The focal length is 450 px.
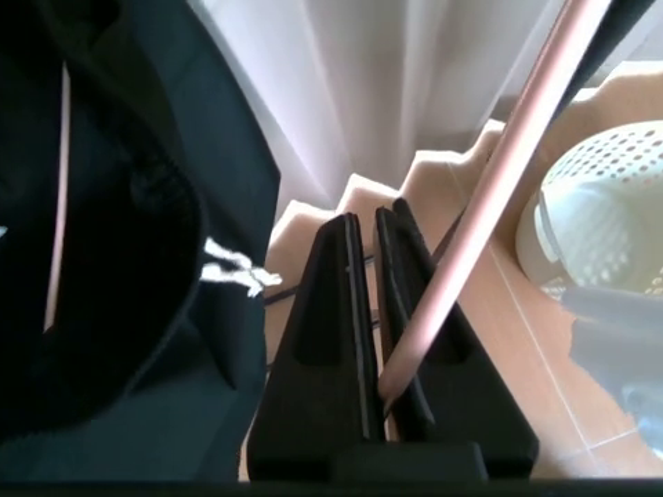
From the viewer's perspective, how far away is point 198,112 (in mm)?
397

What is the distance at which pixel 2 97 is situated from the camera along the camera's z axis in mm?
240

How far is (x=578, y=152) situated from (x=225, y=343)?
2.902 feet

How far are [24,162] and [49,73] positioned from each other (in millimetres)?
52

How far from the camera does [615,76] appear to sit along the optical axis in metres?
1.239

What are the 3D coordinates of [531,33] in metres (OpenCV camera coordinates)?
(0.325, -0.350, 0.734)

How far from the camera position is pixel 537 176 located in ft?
3.993

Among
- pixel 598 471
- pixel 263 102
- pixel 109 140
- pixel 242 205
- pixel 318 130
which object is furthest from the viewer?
pixel 598 471

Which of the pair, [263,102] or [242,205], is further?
[263,102]

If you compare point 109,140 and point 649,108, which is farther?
point 649,108

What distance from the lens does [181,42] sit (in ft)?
1.210

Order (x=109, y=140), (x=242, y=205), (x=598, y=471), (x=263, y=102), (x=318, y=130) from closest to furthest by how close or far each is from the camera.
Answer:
1. (x=109, y=140)
2. (x=242, y=205)
3. (x=263, y=102)
4. (x=318, y=130)
5. (x=598, y=471)

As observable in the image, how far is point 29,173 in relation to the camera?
250 mm

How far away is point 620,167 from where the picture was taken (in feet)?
3.494

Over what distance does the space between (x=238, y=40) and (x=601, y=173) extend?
98.2 centimetres

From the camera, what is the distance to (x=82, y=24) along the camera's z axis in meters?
0.262

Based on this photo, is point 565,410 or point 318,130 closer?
point 318,130

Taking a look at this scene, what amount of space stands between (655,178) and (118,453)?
3.921 feet

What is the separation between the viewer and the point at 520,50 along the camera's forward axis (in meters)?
0.771

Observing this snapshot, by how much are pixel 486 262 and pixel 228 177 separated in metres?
0.914

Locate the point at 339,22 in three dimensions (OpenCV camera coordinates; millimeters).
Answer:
(10, -306, 612)

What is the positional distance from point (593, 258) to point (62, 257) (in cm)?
120.1

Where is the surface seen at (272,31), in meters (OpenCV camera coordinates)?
(-0.070, -0.261, 0.541)
